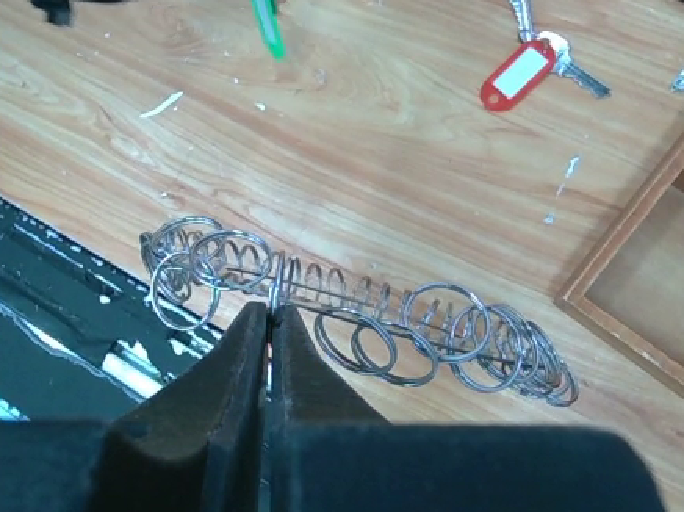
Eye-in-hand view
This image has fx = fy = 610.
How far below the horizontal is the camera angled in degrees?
77 degrees

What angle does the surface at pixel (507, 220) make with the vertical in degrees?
90 degrees

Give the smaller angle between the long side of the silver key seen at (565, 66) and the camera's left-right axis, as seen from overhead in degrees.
54 degrees

